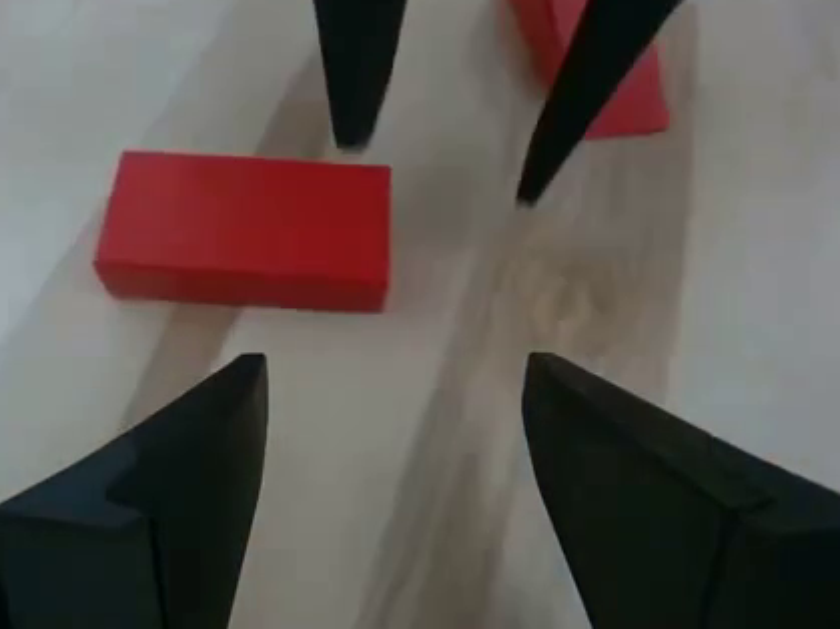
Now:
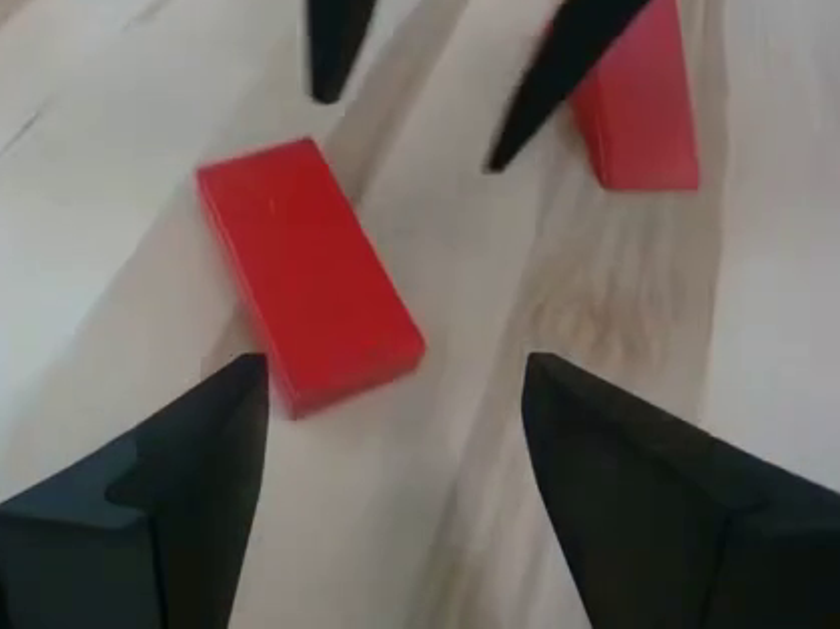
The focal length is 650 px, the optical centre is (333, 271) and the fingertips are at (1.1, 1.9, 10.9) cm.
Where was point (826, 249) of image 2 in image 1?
[802, 188]
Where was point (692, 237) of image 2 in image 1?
[661, 181]
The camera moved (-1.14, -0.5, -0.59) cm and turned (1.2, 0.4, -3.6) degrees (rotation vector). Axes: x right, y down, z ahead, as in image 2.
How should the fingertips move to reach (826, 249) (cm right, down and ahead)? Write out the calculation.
Match in image 1: (802, 188)
Lens distortion: small
Without the rotation = (802, 188) rotated by (-1.2, -0.4, 3.6) degrees = (798, 231)
Parallax in x = 798 - 826 = -28 px
Pixels from centre = 798 - 333 = 465 px
Depth = (focal length * move right - pixels from centre * move ahead) / parallax = (650 * (-1.14) - 465 * (-0.59)) / (-28) = (-741 - (-274.35)) / (-28) = -466.65 / (-28) = 16.7 cm
Right of the camera ~ 12.9 cm
Down from the camera ~ -0.6 cm
From the fingertips = (right, down, depth) - fingertips = (12.9, -0.6, 16.7) - (1.1, 1.9, 10.9) = (11.8, -2.5, 5.8) cm
Is that point where the fingertips would close? no
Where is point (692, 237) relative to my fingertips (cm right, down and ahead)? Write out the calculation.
Match in image 1: (661, 181)
Lens distortion: small
Without the rotation = (661, 181) rotated by (-1.2, -0.4, 3.6) degrees = (659, 216)
Parallax in x = 659 - 692 = -33 px
Pixels from centre = 659 - 333 = 326 px
Depth = (focal length * move right - pixels from centre * move ahead) / parallax = (650 * (-1.14) - 326 * (-0.59)) / (-33) = (-741 - (-192.34)) / (-33) = -548.66 / (-33) = 16.6 cm
Right of the camera = (x - centre x) * depth / focal length = (692 - 333) * 16.6 / 650 = 9.2 cm
Down from the camera = (y - centre y) * depth / focal length = (237 - 271) * 16.6 / 650 = -0.9 cm
From the fingertips = (right, down, depth) - fingertips = (9.2, -0.9, 16.6) - (1.1, 1.9, 10.9) = (8.1, -2.8, 5.7) cm
Is that point where the fingertips would close? no
